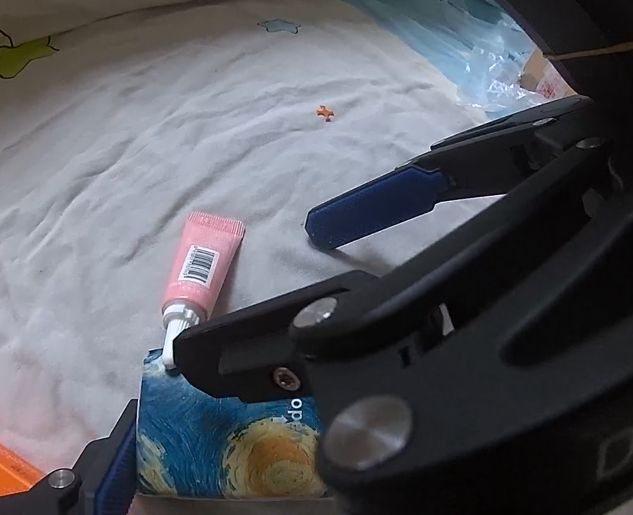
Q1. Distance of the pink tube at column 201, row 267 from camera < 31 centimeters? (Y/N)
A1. Y.

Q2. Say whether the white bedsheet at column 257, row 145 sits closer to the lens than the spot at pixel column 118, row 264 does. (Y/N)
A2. N.

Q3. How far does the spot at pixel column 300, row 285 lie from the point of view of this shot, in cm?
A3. 14.5

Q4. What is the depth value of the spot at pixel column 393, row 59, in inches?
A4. 10.6

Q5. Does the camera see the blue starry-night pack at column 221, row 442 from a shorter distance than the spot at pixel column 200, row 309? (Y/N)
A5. Y.

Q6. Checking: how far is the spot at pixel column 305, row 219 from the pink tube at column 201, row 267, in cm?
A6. 5.3

